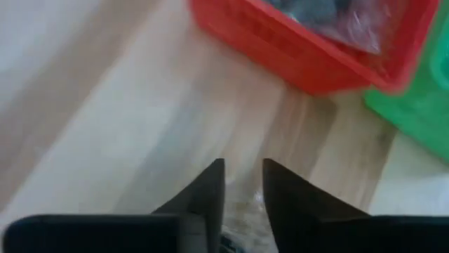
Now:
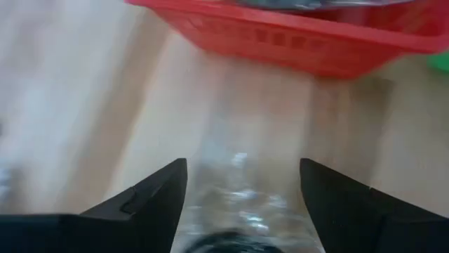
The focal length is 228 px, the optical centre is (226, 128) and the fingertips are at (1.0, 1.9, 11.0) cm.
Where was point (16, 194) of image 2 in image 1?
out of view
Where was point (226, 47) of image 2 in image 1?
[225, 33]
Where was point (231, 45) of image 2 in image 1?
[231, 31]
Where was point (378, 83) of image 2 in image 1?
[328, 105]
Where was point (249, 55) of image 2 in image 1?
[239, 46]
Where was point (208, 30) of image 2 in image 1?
[221, 8]
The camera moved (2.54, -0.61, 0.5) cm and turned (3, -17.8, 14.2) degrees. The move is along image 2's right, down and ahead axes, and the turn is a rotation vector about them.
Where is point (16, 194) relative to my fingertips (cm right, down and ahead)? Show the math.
In image 1: out of view, so can't triangulate
Depth: about 14.5 cm
Right of the camera = (x - centre x) * depth / focal length = (16 - 226) * 14.5 / 228 = -13.4 cm
Down from the camera = (y - centre y) * depth / focal length = (194 - 128) * 14.5 / 228 = 4.2 cm
Offset = (right, down, depth) - fingertips = (-13.4, 4.2, 14.5) - (1.0, 1.9, 11.0) = (-14.4, 2.3, 3.5) cm
Between the fingers? no
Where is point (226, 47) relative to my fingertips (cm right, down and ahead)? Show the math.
In image 1: (225, 33)
Lens distortion: small
Corrected for the turn = (225, 33) rotated by (-3, 17.8, -14.2) degrees = (274, 38)
Disparity in x = 274 - 226 = 48 px
Pixels from centre = 274 - 226 = 48 px
Depth = (focal length * move right - pixels from centre * move ahead) / disparity = (228 * 2.54 - 48 * 0.5) / 48 = (579.12 - 24) / 48 = 555.12 / 48 = 11.6 cm
Right of the camera = (x - centre x) * depth / focal length = (226 - 226) * 11.6 / 228 = 0.0 cm
Down from the camera = (y - centre y) * depth / focal length = (47 - 128) * 11.6 / 228 = -4.1 cm
Offset = (right, down, depth) - fingertips = (0.0, -4.1, 11.6) - (1.0, 1.9, 11.0) = (-1.0, -6.0, 0.6) cm
Between the fingers? no
